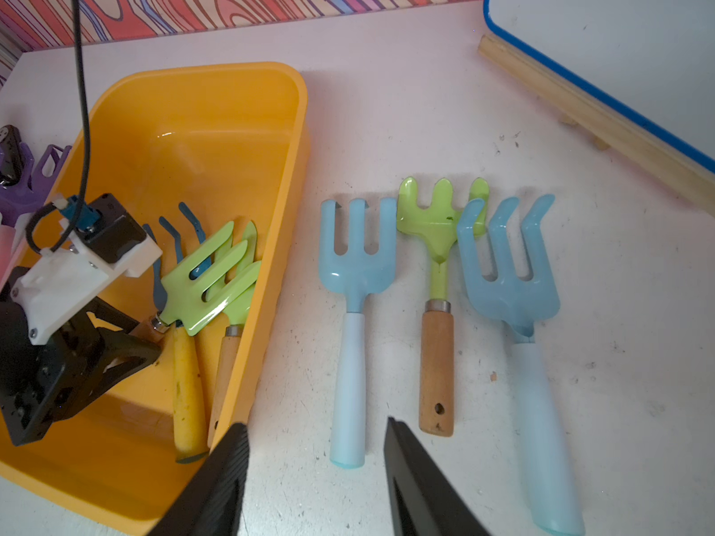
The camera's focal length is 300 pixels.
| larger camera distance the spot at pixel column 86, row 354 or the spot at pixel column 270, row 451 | the spot at pixel column 270, row 451 |
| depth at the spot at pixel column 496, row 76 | 324 millimeters |
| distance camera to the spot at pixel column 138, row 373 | 266 millimeters |
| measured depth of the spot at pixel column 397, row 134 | 316 millimeters |
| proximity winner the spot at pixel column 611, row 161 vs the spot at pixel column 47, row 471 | the spot at pixel column 47, row 471 |
